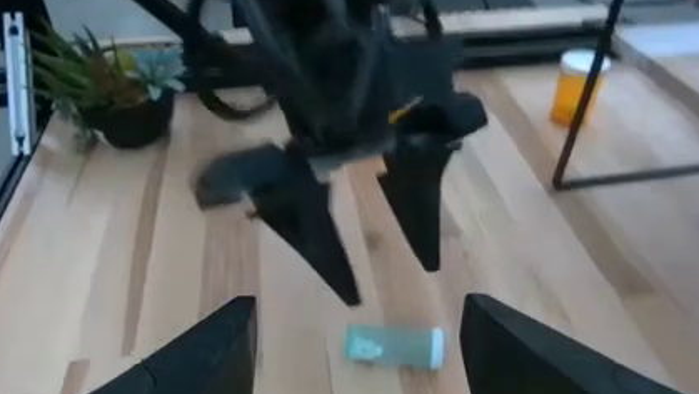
**how far away is the point at (561, 242) from the camera in this shot
Report lengths in inches.**
17.9

**From the camera's point of view, is the teal-green bottle at (396, 346) more than 8 inches away? Write 1 for yes and 0 for no.**
1

**What's nearer the camera in this picture, the point at (638, 334) or the point at (598, 242)?**
point at (638, 334)

**Tell which is farther away: the point at (100, 316) or the point at (342, 251).**
point at (100, 316)

**Estimate the distance from the camera to the point at (125, 50). Report lengths in inches.**
20.2

**What's the distance from my viewpoint to the point at (346, 127) in inches?**
11.4

**What is the Euclidean distance between the point at (100, 316) and the teal-green bottle at (396, 346) in inches?**
8.6

**Between the point at (346, 127) and the point at (125, 50), what's the distance in inches?**
12.8

